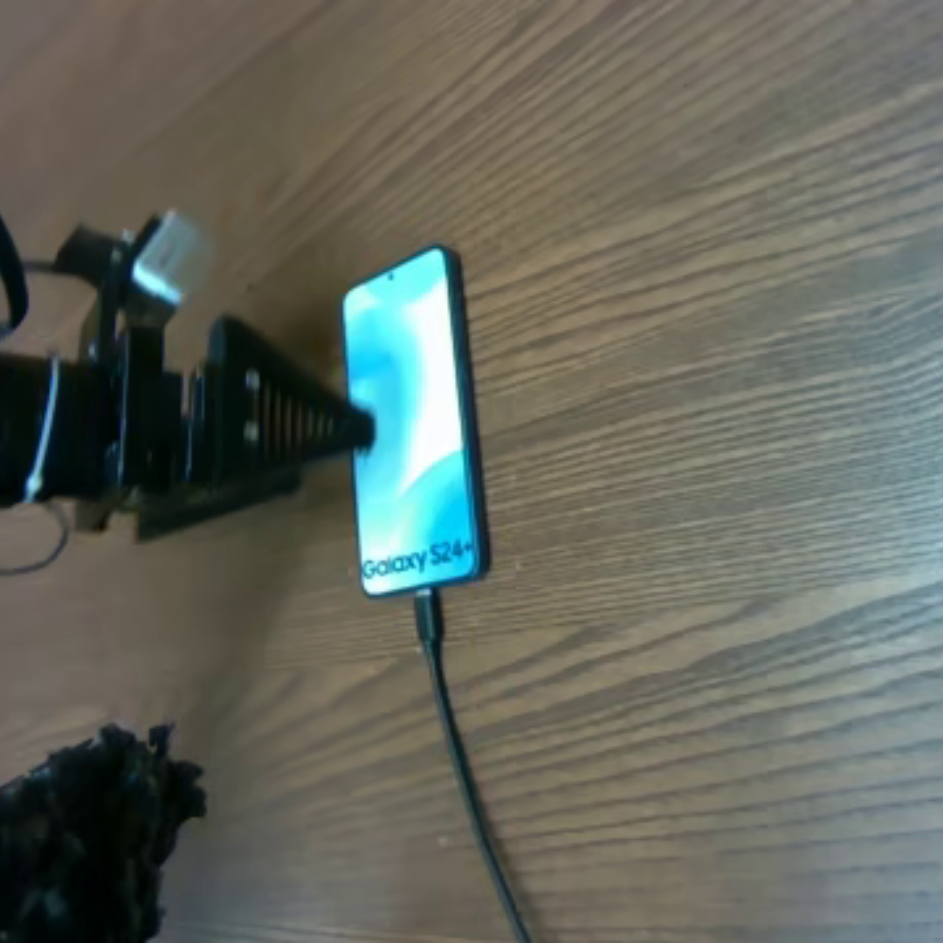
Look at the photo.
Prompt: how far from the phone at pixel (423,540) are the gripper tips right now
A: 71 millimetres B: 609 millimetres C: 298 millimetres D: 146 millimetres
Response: C

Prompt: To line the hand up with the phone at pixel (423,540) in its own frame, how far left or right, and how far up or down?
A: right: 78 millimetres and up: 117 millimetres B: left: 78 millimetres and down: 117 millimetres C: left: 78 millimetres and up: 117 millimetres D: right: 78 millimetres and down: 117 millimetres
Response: B

